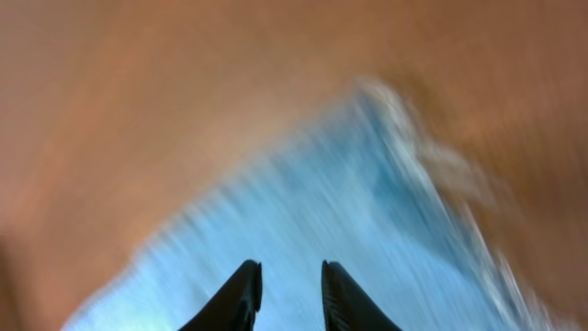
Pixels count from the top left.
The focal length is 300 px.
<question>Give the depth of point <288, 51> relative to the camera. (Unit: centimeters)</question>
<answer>12.6</answer>
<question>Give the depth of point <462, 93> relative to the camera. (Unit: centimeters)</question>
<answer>9.3</answer>
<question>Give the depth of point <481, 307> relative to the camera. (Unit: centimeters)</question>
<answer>10.2</answer>
